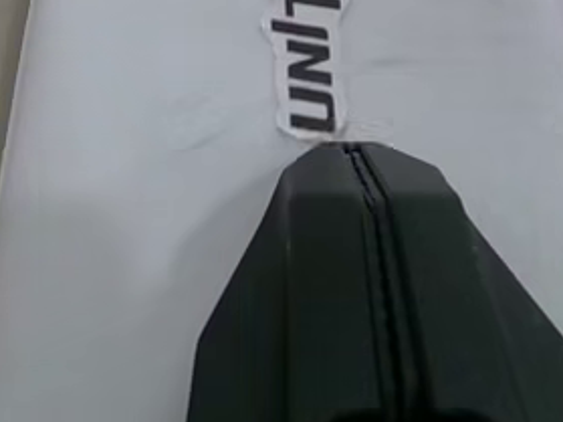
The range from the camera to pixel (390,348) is sixty-six millimetres.
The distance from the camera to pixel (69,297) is ninety-four millimetres.
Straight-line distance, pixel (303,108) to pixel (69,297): thirty-seven millimetres.
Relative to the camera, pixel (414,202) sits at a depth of seventy-seven millimetres.
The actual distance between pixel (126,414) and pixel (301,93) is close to forty-six millimetres.
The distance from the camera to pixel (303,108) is one hundred five millimetres.
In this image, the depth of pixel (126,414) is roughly eighty-seven millimetres.
